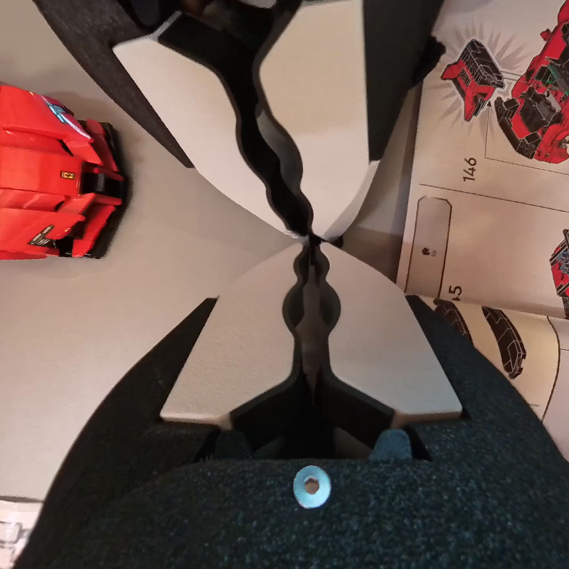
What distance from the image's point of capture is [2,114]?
0.129 meters

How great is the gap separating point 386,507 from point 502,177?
16.3cm

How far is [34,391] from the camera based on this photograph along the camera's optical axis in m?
0.153

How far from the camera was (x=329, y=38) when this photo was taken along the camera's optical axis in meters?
0.065

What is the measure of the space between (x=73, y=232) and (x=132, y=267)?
0.087ft

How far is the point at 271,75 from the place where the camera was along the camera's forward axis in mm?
76

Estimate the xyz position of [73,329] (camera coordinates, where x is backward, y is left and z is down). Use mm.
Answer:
(-154, 94, 20)

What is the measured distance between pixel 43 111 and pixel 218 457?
149mm

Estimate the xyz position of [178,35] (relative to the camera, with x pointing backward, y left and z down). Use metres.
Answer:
(-0.078, 0.026, -0.062)

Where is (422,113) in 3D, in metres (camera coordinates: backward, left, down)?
(-0.149, -0.071, -0.087)

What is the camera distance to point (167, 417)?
6.8cm

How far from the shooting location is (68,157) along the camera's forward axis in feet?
0.439

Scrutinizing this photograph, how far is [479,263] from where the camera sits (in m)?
0.144

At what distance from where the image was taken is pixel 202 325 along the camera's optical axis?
90mm

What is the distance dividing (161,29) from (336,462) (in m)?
0.103

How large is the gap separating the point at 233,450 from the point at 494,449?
0.048m

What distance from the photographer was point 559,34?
0.150 meters
